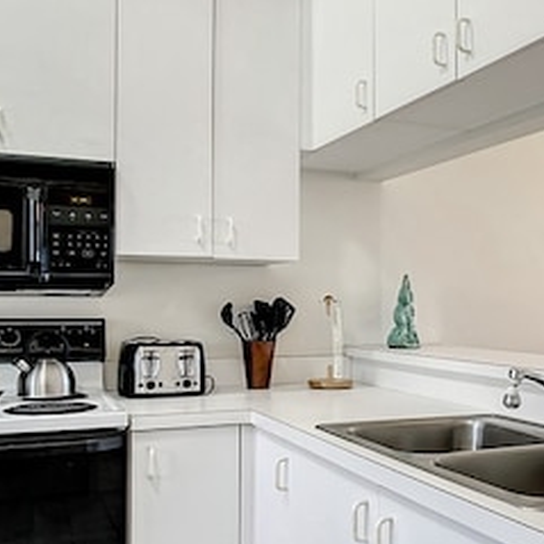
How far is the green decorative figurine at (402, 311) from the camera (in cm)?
288.3
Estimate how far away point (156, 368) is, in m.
2.496
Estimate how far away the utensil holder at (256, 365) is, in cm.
271.9
